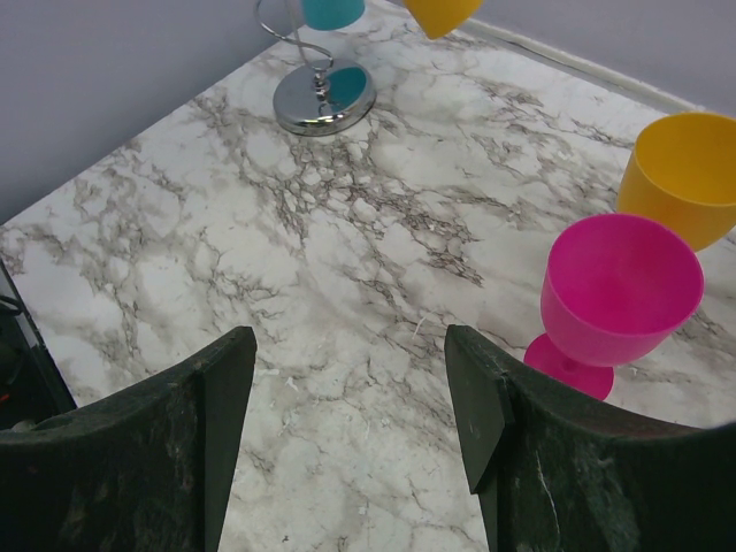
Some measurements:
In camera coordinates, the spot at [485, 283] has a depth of 45.6 cm.
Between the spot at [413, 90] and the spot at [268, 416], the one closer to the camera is the spot at [268, 416].
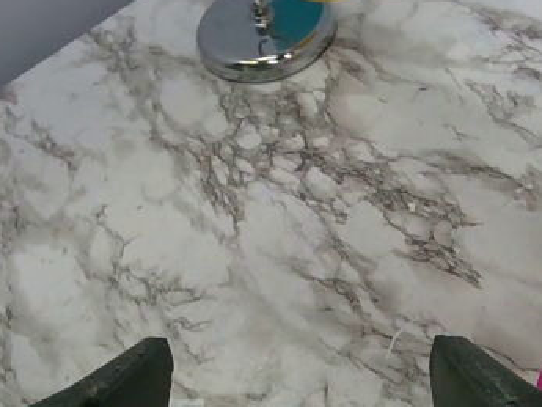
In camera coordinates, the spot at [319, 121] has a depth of 58.3 cm.
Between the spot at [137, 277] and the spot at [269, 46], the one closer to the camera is the spot at [137, 277].
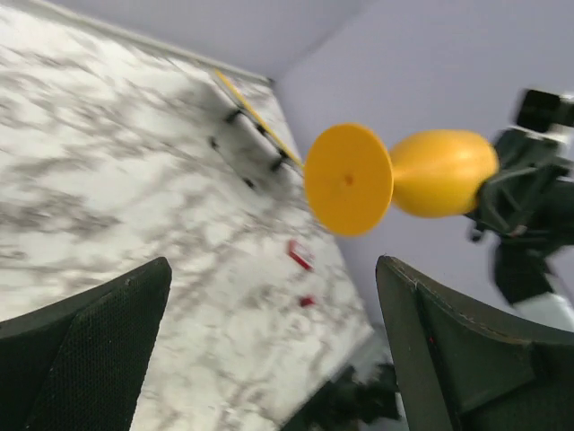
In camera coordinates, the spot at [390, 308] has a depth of 13.1 cm.
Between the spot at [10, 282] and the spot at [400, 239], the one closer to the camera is the spot at [10, 282].
